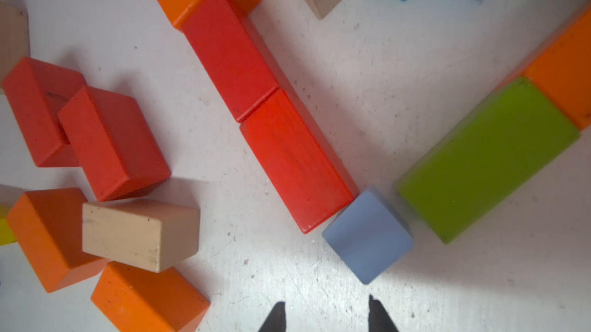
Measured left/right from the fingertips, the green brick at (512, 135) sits 71 millimeters to the right.
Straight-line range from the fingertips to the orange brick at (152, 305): 115 millimeters.
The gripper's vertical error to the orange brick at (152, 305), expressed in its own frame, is 37 millimeters down.
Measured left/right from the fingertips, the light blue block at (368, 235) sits 16 millimeters to the right.
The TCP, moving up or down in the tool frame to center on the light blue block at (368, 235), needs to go 19 millimeters up.
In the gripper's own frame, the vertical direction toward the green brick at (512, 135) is up.
